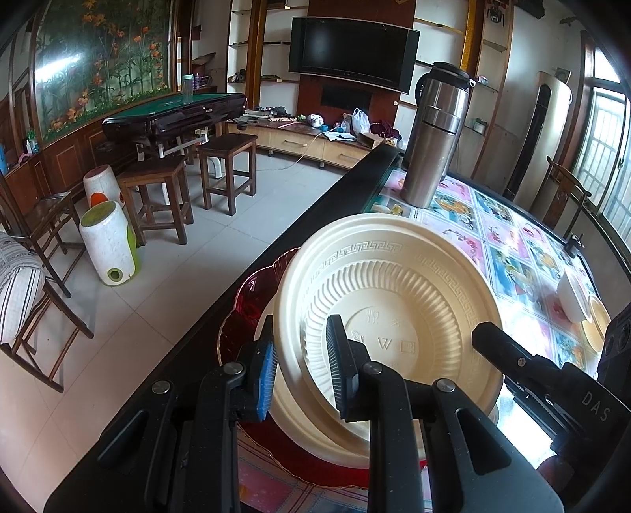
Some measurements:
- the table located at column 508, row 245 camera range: 37cm.
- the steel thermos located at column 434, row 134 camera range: 32cm.
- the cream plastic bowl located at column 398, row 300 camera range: 17cm.
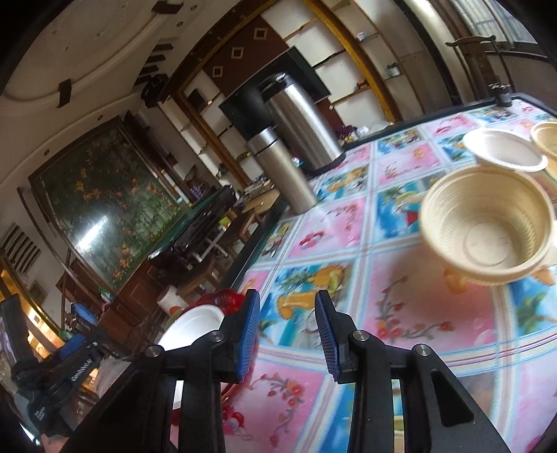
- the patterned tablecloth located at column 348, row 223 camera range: 32cm.
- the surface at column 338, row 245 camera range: 30cm.
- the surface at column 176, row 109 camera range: 251cm.
